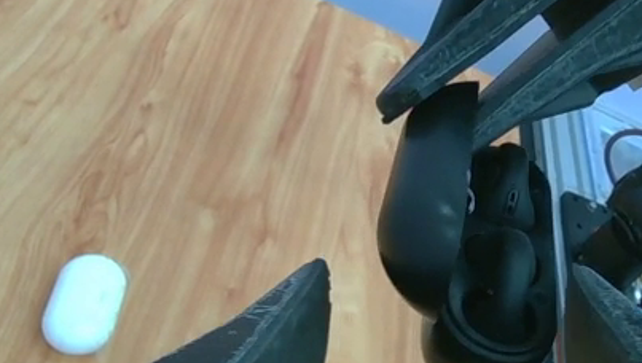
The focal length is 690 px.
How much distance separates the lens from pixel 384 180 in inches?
25.54

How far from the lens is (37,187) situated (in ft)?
1.713

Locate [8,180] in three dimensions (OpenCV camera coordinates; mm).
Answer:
(-209, 0, 517)

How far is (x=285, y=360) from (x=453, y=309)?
1.22 inches

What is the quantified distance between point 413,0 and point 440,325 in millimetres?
754

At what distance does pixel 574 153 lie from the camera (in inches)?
31.43

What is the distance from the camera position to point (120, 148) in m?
0.568

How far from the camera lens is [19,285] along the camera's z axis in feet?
1.550

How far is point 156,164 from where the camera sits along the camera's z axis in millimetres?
571

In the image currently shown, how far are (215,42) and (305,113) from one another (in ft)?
0.361

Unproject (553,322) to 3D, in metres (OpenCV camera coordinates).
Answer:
(0.043, 0.026, 0.123)

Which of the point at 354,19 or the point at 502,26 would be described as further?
the point at 354,19

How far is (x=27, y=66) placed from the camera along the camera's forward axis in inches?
23.19

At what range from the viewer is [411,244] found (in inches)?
4.59

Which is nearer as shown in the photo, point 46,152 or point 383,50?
point 46,152

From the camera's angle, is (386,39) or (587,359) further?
(386,39)

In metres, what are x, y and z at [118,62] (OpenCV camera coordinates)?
(-0.167, -0.100, 0.627)

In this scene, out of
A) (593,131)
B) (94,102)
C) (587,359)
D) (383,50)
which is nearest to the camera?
(587,359)

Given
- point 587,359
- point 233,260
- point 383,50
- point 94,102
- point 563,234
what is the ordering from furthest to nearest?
point 383,50
point 563,234
point 94,102
point 233,260
point 587,359

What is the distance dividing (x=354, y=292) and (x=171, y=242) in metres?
0.143

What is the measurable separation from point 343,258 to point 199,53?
24.3cm

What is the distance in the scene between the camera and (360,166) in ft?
2.137

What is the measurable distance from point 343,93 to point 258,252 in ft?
0.748
